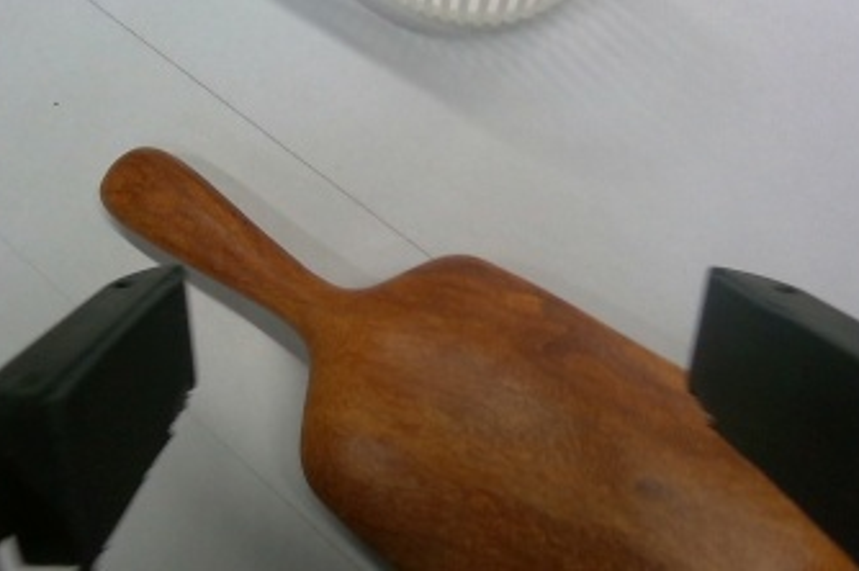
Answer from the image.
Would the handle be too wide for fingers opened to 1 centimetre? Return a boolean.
True
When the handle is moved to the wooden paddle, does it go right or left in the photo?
right
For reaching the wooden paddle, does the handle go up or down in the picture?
down
